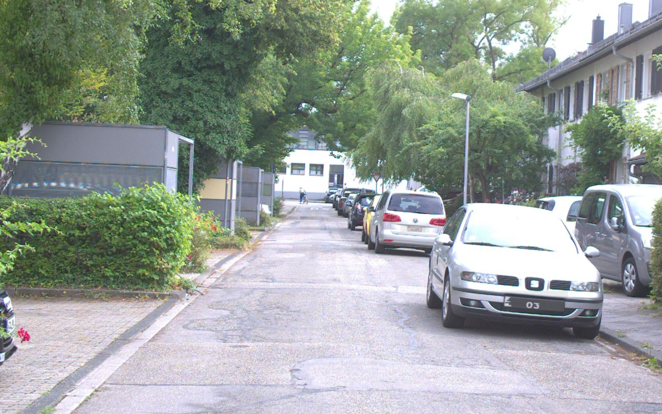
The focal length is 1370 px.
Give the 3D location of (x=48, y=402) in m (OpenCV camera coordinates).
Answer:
(-1.98, 1.36, 9.62)

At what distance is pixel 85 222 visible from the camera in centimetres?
1826

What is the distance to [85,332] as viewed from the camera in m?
14.2

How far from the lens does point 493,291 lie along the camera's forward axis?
1460 cm

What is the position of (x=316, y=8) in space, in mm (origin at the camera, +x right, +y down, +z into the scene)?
(-351, -4677, 32546)

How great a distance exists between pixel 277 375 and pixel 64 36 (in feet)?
25.9

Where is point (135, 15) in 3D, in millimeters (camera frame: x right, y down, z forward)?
(-2533, -2462, 17808)

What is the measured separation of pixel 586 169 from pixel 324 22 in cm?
1353

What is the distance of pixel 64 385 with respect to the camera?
10375 mm

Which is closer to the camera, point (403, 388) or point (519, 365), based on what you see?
point (403, 388)

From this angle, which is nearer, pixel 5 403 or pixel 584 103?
pixel 5 403

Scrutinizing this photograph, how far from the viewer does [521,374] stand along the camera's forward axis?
38.5 feet

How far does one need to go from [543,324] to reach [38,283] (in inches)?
282

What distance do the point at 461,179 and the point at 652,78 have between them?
18697 mm

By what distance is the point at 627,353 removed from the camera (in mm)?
14104

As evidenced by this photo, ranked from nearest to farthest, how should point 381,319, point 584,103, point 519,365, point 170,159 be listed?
point 519,365 → point 381,319 → point 170,159 → point 584,103

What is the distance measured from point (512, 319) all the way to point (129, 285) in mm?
5876

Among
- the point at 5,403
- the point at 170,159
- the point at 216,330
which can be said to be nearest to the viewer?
the point at 5,403

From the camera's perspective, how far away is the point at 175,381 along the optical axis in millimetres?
10832

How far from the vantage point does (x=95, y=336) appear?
44.9 feet

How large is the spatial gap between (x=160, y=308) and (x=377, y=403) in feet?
24.8

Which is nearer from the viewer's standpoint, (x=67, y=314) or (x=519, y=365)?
(x=519, y=365)

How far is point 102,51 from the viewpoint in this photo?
1878 cm
